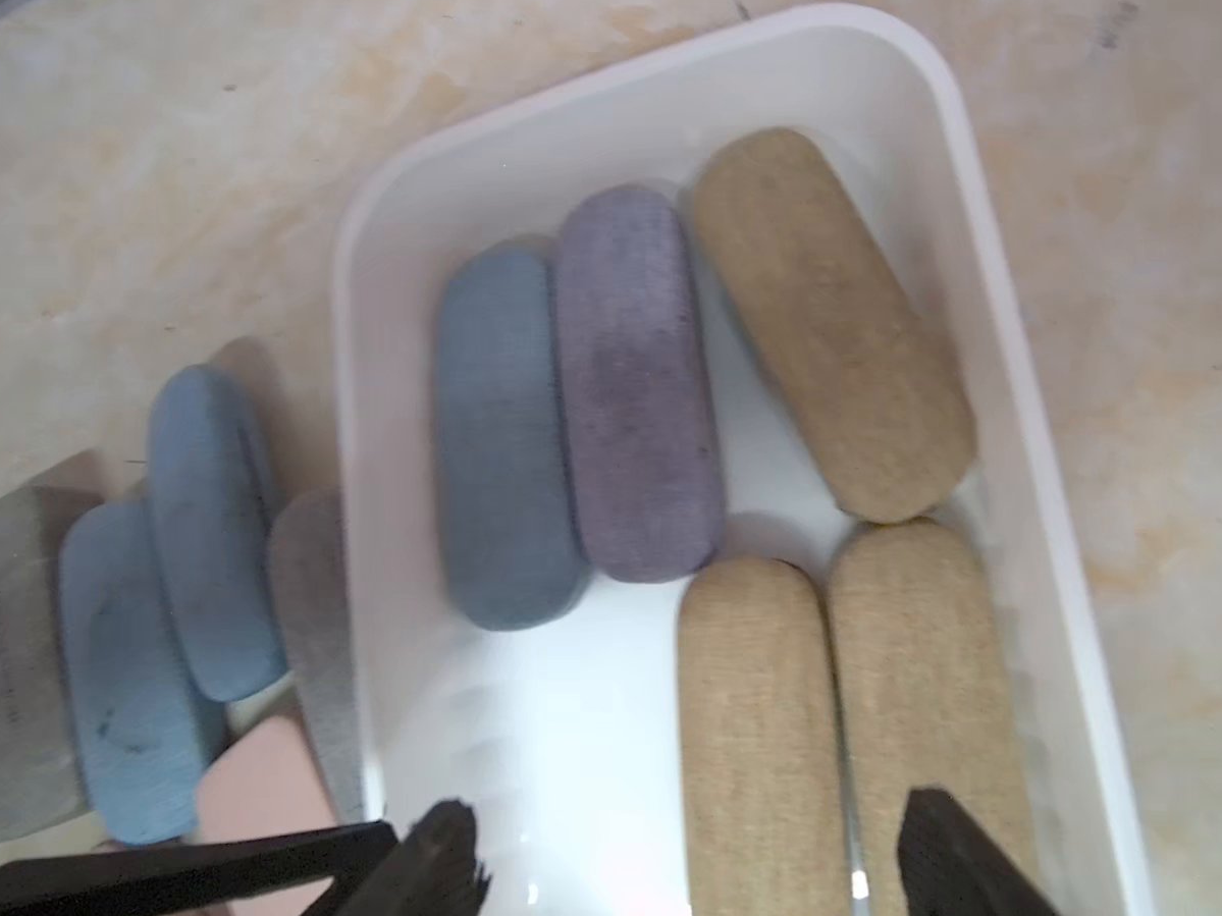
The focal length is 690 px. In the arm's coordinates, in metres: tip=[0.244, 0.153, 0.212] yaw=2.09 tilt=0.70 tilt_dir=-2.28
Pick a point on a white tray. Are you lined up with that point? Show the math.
White tray: at (531, 723)
Spot straight below the gripper: (805, 705)
Gap right in the picture ≈ -0.128 m
Gap up in the picture ≈ -0.017 m
Picture right, in the arm's axes = (cos(yaw), sin(yaw)) = (cos(2.09), sin(2.09)) = (-0.496, 0.868)
Picture up, in the arm's axes = (-sin(yaw), cos(yaw)) = (-0.868, -0.496)
Move = gap right · picture right + gap up · picture up = -0.128 · (-0.496, 0.868) + (-0.017) · (-0.868, -0.496) = (0.078, -0.103) m
Target = tip + move = (0.244, 0.153) + (0.078, -0.103) = (0.322, 0.050) m
Distance to move = √(0.078² + (-0.103)²) = 0.129 m
Lined up (within 0.02 m)? 0.129 ≥ 0.02, so no
